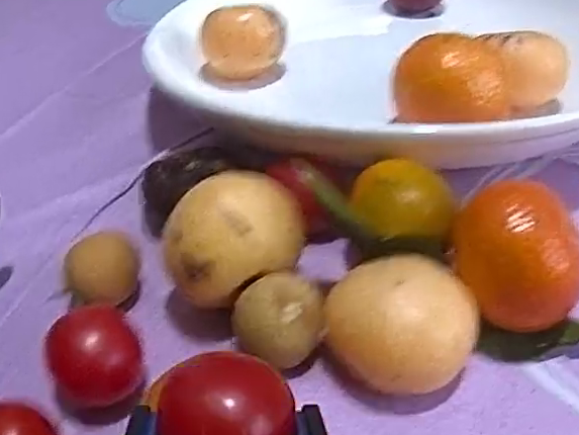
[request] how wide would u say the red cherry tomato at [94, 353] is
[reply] It's about 2.9 centimetres across.
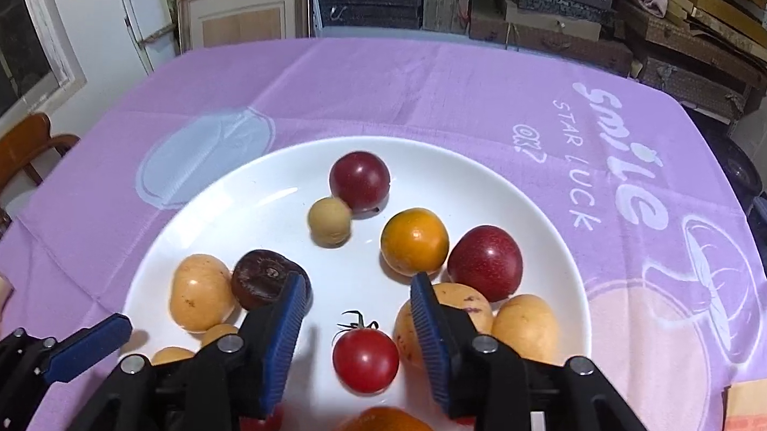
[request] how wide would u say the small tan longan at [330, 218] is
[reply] It's about 2.7 centimetres across.
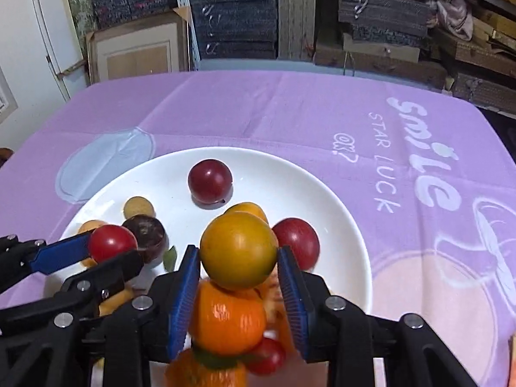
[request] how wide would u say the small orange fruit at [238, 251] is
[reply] It's about 3.5 centimetres across.
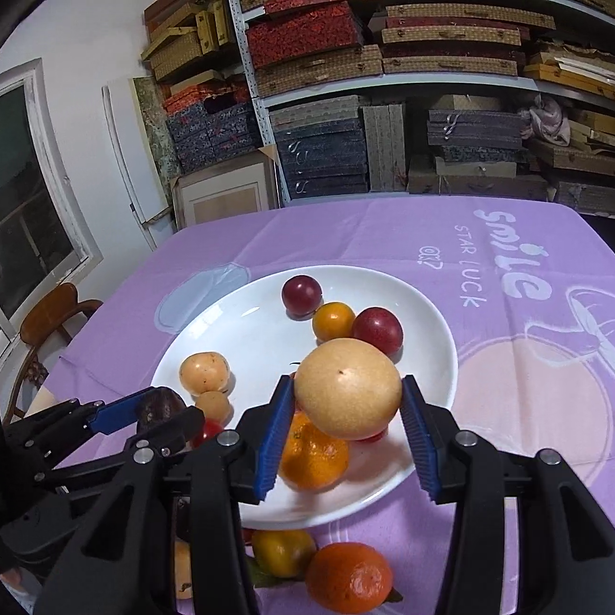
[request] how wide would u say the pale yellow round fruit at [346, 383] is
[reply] It's about 4.2 centimetres across.
